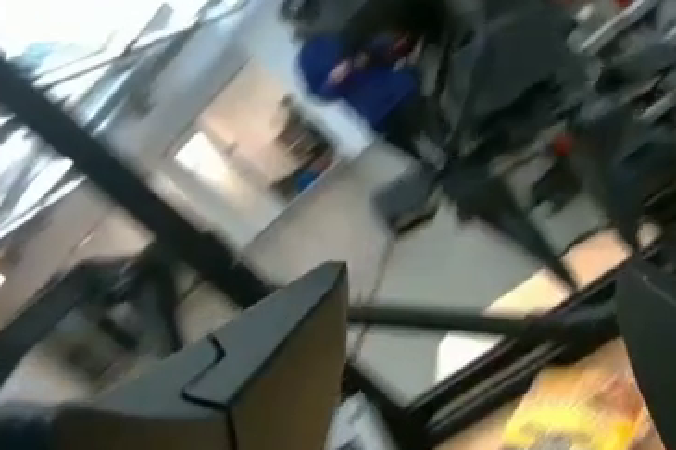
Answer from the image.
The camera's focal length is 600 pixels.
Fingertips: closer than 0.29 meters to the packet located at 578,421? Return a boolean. false
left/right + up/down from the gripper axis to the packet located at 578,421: 0.111 meters to the right; 0.286 meters down
